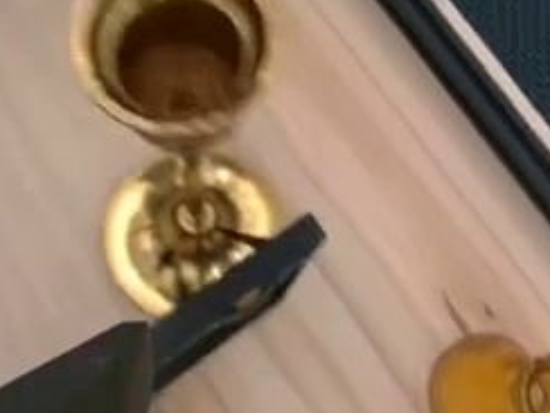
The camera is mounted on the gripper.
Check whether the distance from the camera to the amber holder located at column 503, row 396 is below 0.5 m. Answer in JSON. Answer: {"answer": true}
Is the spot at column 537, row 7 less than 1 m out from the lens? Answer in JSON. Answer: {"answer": true}
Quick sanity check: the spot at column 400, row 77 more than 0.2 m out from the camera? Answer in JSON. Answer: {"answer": true}
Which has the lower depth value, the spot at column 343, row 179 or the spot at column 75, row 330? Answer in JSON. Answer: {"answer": "spot at column 75, row 330"}
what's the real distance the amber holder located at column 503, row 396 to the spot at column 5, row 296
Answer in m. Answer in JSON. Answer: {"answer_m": 0.233}
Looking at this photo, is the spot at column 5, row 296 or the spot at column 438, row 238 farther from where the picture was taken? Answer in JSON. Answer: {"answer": "spot at column 438, row 238"}
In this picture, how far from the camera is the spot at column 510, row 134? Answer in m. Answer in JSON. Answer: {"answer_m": 0.436}
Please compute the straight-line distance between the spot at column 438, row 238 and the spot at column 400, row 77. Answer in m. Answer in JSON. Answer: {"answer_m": 0.103}
